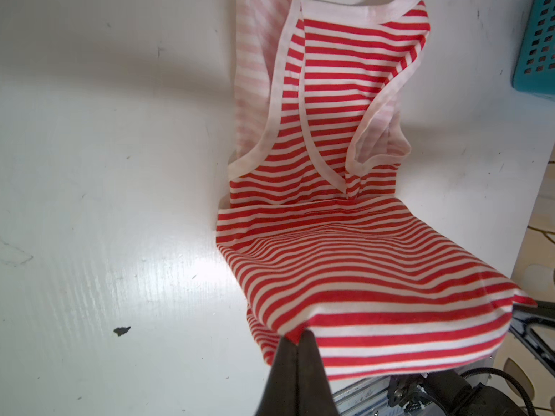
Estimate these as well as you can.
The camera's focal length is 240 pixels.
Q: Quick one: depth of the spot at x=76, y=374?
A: 0.213 m
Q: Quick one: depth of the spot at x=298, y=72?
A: 0.201 m
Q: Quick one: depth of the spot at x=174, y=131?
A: 0.190 m
